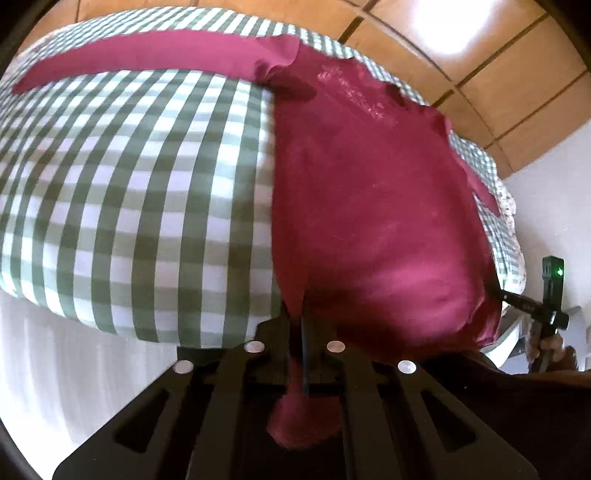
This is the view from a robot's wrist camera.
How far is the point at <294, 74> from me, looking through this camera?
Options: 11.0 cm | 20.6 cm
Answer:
20.6 cm
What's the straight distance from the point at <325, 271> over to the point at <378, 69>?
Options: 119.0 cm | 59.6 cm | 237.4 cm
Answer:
59.6 cm
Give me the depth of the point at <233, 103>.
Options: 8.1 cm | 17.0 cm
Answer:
17.0 cm
